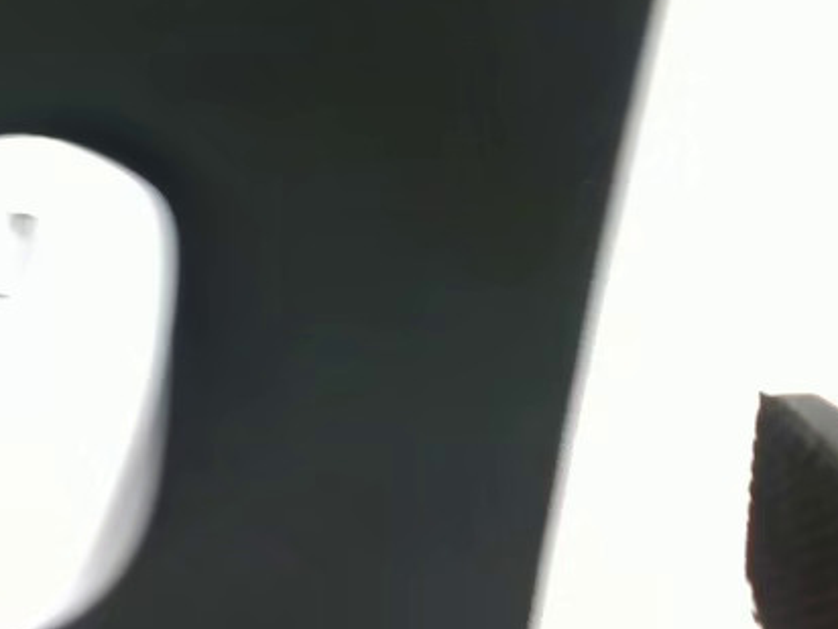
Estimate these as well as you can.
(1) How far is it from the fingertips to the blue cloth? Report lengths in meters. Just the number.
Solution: not in frame
